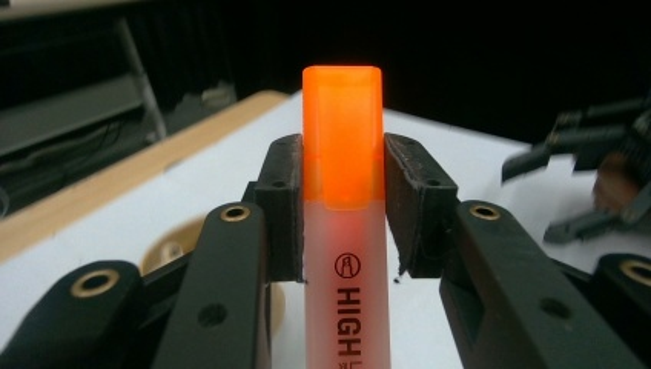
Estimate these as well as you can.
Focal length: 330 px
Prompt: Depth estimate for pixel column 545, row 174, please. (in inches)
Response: About 15.0 inches

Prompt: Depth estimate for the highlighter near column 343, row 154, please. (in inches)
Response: About 4.1 inches

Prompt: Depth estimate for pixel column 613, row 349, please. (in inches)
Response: About 1.8 inches

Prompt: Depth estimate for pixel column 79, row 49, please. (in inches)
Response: About 54.9 inches

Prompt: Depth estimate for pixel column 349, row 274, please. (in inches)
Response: About 4.1 inches

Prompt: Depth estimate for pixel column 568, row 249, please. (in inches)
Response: About 11.5 inches

